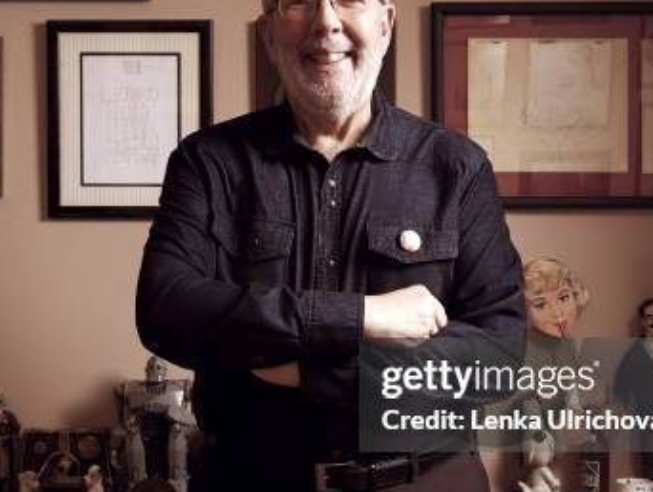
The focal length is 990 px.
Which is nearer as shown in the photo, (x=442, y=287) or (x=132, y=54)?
(x=442, y=287)

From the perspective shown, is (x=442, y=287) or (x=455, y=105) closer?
(x=442, y=287)

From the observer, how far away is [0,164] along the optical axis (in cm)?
218

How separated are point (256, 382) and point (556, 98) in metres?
1.15

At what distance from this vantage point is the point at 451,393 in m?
1.40

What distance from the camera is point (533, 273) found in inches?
85.8

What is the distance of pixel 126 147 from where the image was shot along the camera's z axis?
2183 mm

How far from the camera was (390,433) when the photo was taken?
1400 millimetres

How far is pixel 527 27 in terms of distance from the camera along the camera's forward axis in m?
2.23

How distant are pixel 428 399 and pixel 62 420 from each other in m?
1.11

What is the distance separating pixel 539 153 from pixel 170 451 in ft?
3.40

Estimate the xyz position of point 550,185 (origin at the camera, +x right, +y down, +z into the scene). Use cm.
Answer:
(50, -13, 224)

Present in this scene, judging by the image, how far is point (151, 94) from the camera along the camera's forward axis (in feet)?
7.17

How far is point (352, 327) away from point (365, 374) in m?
0.07

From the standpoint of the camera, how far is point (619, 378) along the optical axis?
87.5 inches

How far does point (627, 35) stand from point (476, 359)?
1.15m

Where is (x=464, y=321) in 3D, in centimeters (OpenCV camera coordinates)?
(20, 11, 144)

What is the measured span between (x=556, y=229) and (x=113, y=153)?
3.30 ft

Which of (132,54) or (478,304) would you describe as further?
(132,54)

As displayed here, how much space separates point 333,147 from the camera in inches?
59.6

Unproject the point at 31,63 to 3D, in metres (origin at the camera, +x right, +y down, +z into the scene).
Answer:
(-0.66, -0.41, 2.18)
